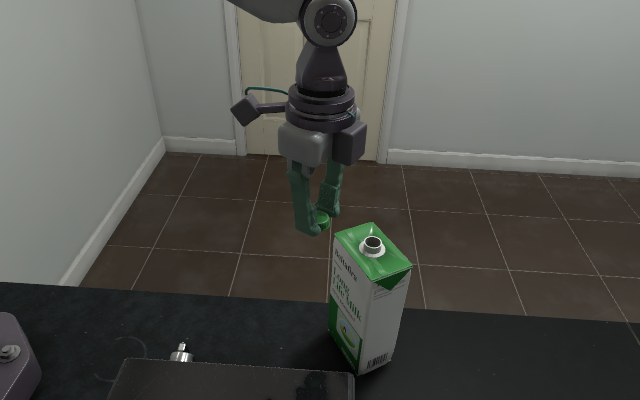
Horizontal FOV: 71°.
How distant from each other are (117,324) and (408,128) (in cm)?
214.1

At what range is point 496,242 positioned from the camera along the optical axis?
2.157 metres

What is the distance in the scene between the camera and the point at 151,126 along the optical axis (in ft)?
8.292

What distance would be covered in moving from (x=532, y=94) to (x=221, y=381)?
2.384 metres

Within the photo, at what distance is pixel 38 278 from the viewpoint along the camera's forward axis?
5.294 feet

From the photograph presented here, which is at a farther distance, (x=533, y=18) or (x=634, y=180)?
(x=634, y=180)

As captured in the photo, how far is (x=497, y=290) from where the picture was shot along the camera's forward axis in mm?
1909

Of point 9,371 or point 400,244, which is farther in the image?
point 400,244

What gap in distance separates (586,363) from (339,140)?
0.519 meters

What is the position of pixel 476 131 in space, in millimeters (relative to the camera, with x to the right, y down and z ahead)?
(891, -390, 2553)

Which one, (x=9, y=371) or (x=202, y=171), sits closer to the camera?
(x=9, y=371)

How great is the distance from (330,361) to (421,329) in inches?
5.98

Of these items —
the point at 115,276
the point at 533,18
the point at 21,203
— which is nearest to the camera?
the point at 21,203

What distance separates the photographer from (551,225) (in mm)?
2275

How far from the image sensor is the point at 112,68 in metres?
2.053

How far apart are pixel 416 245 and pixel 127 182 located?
1471mm

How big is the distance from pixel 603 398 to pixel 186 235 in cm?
182.9

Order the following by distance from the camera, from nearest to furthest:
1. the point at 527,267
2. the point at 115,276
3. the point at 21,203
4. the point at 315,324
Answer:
the point at 315,324 < the point at 21,203 < the point at 115,276 < the point at 527,267

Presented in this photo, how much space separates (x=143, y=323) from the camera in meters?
0.678

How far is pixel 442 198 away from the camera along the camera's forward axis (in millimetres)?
2432

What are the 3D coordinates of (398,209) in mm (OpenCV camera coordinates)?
(409, 50, 2340)

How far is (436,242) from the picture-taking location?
7.029 feet

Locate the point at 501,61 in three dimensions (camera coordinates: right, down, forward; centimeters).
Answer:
(93.5, -71.3, 231.0)
